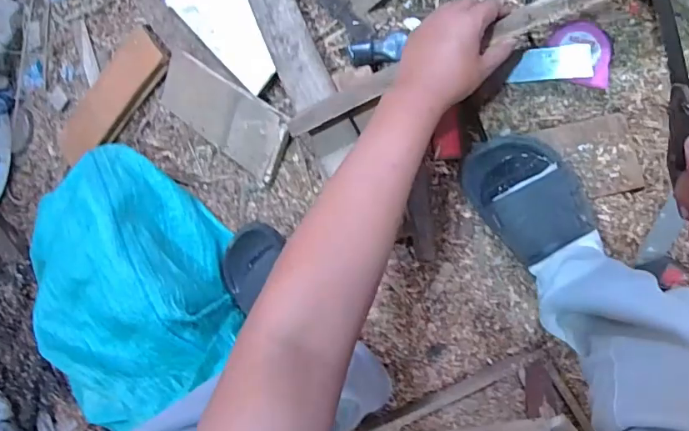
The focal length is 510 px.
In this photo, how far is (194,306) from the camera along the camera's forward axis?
653 millimetres

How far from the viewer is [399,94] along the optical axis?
442mm

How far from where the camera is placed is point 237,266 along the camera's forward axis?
2.368 feet

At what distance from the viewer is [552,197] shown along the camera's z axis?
0.544m

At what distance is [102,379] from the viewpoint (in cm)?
59.1

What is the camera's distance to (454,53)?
0.443 m

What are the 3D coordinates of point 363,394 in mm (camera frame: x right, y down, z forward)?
(14, 210, 584)

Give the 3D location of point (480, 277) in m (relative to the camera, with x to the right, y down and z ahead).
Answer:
(0.171, 0.080, 0.633)

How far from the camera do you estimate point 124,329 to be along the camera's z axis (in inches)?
24.84

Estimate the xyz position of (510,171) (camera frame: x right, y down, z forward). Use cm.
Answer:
(18.7, -5.0, 55.8)

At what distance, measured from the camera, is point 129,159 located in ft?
2.207

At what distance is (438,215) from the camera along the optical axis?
2.096ft
